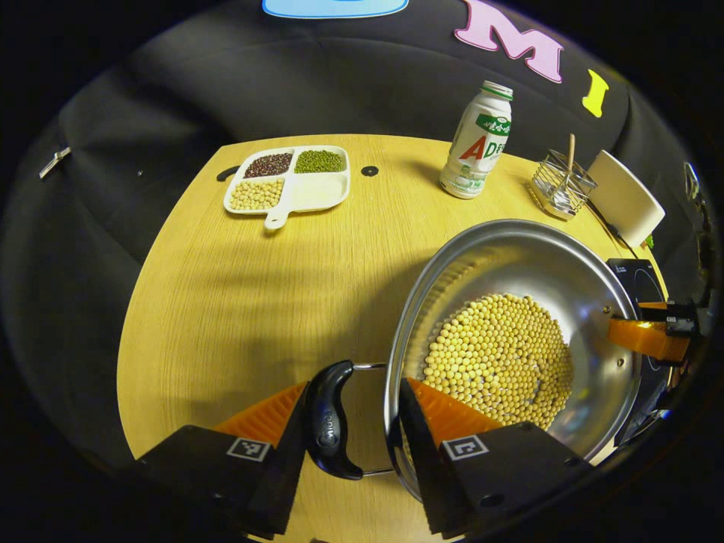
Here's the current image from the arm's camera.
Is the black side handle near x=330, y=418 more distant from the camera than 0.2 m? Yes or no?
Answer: No
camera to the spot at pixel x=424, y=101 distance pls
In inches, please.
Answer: Its depth is about 15.4 in.
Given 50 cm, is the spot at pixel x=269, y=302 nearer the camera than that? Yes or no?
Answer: Yes
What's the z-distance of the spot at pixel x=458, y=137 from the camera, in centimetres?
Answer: Roughly 24.4 cm.
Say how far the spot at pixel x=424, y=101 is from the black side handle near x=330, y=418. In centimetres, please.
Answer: Approximately 60.6 cm.
